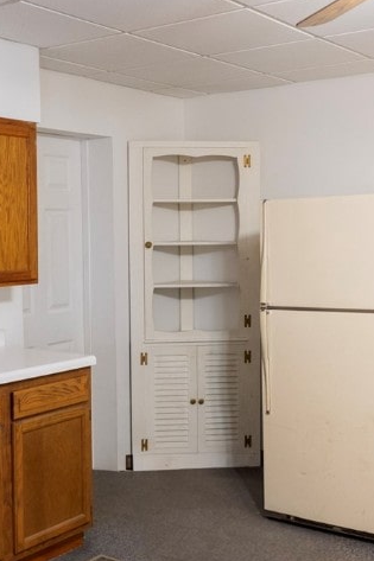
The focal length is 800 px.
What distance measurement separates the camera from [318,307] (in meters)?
3.84

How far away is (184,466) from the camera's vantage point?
16.2 ft

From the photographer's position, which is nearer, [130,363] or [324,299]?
[324,299]

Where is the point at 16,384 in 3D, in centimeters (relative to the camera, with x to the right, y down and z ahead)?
(-71, 44, 328)

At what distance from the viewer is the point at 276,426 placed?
4018mm

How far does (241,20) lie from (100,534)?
248 cm

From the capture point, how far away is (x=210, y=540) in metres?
3.77

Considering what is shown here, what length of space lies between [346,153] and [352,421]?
171 cm

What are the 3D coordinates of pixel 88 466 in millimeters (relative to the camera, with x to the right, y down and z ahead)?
(-458, 866, 3664)

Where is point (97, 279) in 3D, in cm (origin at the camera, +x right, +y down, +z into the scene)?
(-55, -1, 492)

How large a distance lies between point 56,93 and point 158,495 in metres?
2.33

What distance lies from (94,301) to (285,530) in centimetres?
184

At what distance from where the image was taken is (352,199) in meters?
3.73

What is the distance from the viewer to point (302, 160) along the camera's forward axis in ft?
16.1

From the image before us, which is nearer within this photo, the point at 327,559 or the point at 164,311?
the point at 327,559

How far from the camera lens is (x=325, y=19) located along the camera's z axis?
85.9 inches

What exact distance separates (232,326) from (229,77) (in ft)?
5.16

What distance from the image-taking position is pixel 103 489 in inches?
179

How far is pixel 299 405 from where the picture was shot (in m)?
3.93

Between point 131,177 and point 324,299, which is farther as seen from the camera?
point 131,177

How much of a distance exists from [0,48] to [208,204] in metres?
1.92
